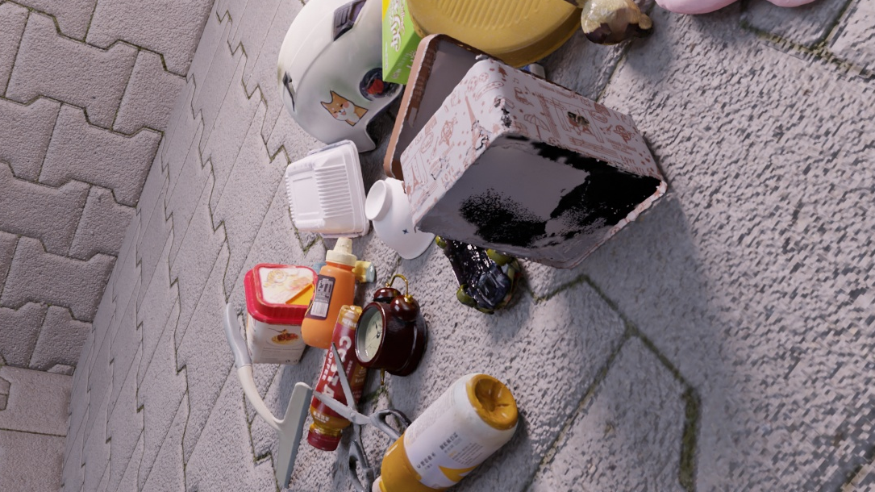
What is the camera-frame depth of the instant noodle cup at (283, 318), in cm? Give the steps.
Opposite edges: (279, 264), (279, 364)
Physical size parallel to the image plane ≈ 14.9 cm
Size in the image = 364 - 264 = 100 px
Focal length ≈ 740 px
Distance from the camera = focal length · physical size / size in the image = 740 · 14.9 / 100 = 110.3 cm
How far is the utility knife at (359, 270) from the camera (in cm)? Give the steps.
Opposite edges: (313, 270), (376, 270)
Physical size parallel to the image plane ≈ 9.0 cm
Size in the image = 376 - 313 = 63 px
Distance from the camera = focal length · physical size / size in the image = 740 · 9.0 / 63 = 105.7 cm
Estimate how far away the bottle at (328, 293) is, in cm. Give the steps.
Opposite edges: (351, 238), (314, 347)
Physical size parallel to the image plane ≈ 15.4 cm
Size in the image = √((351 - 314)² + (347 - 238)²) = 115 px
Distance from the camera = focal length · physical size / size in the image = 740 · 15.4 / 115 = 99.1 cm
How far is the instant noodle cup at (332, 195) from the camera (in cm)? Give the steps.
Opposite edges: (334, 143), (334, 237)
Physical size parallel to the image plane ≈ 13.8 cm
Size in the image = 237 - 143 = 94 px
Distance from the camera = focal length · physical size / size in the image = 740 · 13.8 / 94 = 108.6 cm
